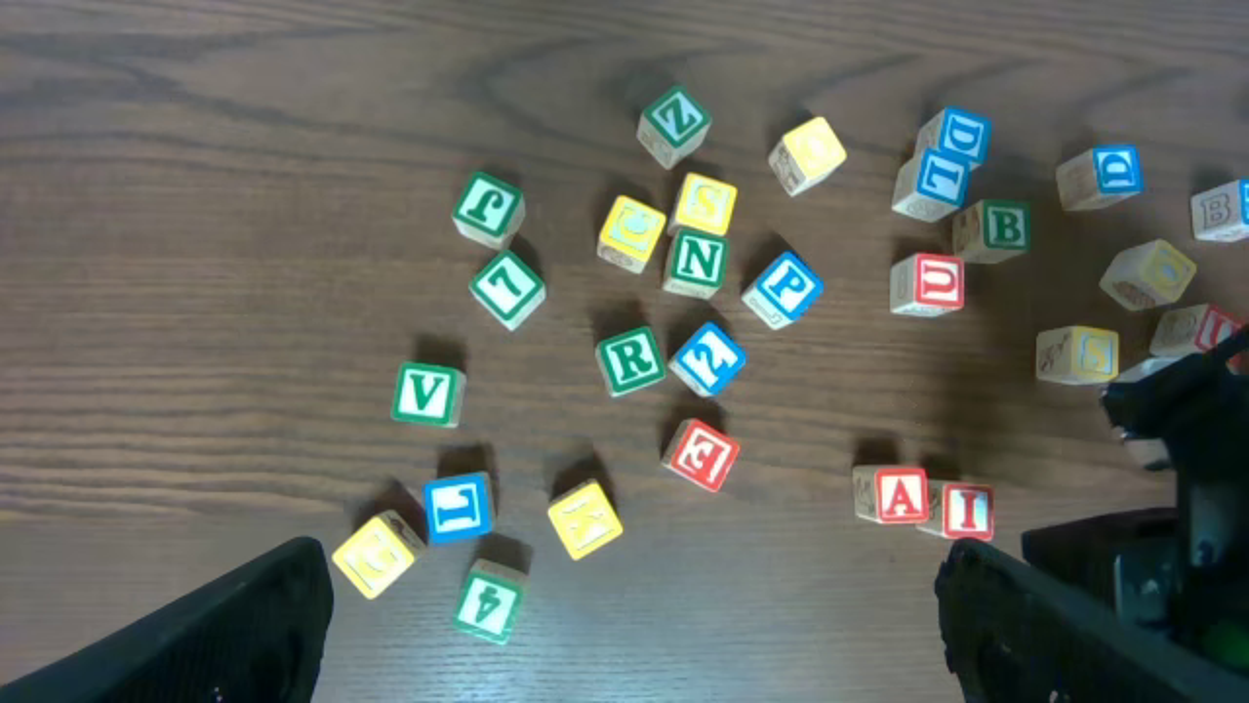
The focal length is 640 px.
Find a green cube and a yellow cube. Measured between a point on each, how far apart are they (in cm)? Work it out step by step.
Green cube: pixel (488, 217), depth ≈ 34.5 cm
Yellow cube: pixel (582, 516), depth ≈ 33.0 cm
Offset across the image ≈ 16.7 cm
Depth offset = 34.5 - 33.0 = 1.5 cm
Distance = sqrt(offset across the image^2 + depth offset^2) = sqrt(16.7^2 + 1.5^2) = 16.8 cm
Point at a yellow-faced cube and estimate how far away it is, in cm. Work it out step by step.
Pixel: (631, 233)
Opposite edges: (615, 264), (644, 206)
Size in the image = sqrt((644 - 615)^2 + (264 - 206)^2) = 65 px
Physical size ≈ 3.6 cm
Depth = focal length * physical size / size in the image = 640 * 3.6 / 65 = 35.4 cm
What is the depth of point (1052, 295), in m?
0.406
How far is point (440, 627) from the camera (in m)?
0.344
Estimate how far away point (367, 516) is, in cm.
34.8
